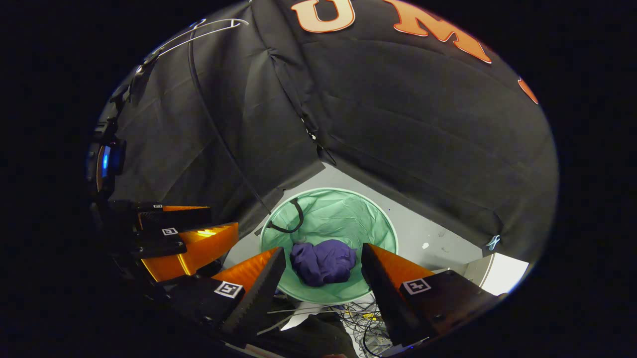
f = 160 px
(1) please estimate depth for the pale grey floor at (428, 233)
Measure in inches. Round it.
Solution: 22
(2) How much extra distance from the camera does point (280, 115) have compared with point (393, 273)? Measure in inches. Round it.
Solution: 30
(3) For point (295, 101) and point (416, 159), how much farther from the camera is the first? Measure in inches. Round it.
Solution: 12
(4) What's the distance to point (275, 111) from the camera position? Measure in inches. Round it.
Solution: 33
